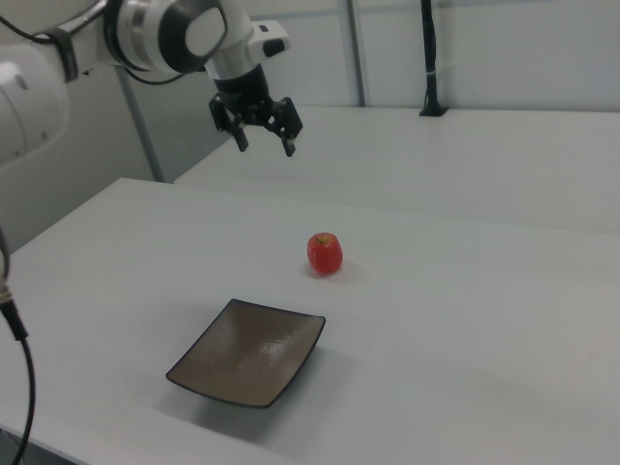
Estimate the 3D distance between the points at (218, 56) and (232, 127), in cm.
16.7
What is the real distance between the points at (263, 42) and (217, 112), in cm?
16.6
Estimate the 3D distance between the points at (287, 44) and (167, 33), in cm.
20.3
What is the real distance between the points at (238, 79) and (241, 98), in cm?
2.8
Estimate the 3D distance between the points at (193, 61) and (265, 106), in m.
0.182
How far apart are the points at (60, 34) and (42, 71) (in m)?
0.160
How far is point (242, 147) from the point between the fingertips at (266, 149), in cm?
4.4
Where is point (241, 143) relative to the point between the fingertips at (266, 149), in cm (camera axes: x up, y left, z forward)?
1.1, 4.3, 0.6
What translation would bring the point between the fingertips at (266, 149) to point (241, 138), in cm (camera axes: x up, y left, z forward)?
2.0, 4.3, 0.4
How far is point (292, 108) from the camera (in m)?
0.907
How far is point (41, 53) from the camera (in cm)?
59.5
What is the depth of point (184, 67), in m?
0.739
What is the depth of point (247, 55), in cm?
83.0
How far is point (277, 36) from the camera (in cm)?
83.7
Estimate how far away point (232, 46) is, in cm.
80.9
